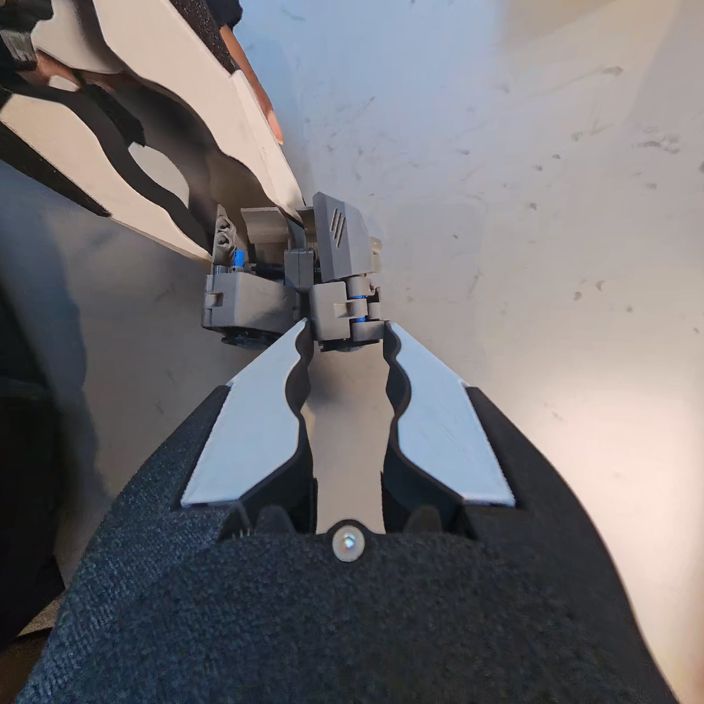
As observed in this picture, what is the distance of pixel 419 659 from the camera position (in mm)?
40

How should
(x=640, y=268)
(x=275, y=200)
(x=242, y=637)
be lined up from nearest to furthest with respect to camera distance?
(x=242, y=637) < (x=275, y=200) < (x=640, y=268)

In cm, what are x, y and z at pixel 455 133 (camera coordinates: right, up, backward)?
(5.7, 12.0, -16.2)

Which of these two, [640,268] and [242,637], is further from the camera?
[640,268]

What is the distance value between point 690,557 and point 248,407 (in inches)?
9.83

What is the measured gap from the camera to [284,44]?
0.17 m

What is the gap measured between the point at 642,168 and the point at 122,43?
0.23 meters

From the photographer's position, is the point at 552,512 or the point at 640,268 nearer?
the point at 552,512

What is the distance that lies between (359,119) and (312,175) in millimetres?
39

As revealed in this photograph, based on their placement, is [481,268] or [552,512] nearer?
[552,512]

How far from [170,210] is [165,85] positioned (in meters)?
0.05

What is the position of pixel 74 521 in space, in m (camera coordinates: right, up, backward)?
(-0.186, -0.114, -0.198)

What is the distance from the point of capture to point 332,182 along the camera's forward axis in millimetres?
170

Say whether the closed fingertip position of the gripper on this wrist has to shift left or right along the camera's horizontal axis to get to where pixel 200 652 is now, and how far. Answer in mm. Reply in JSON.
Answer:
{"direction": "left", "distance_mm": 21}

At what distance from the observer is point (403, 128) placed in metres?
0.17

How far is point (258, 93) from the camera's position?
0.14m

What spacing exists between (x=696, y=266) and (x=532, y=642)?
8.28 inches

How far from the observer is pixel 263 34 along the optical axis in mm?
168

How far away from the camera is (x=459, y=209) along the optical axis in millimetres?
164

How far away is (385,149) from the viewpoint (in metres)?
0.17

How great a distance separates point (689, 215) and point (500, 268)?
0.316 feet

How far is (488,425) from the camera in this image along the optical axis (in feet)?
0.26

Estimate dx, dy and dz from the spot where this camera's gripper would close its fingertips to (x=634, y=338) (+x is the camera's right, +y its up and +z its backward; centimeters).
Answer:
(15.3, -0.7, -0.7)

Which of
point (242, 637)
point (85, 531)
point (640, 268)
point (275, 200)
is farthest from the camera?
point (85, 531)

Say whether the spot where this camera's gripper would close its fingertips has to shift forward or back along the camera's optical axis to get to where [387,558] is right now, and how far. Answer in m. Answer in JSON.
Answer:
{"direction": "back", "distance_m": 0.103}

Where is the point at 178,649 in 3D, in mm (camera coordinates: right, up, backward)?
(-24, -41, -40)

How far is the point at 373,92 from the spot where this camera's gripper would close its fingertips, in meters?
0.13
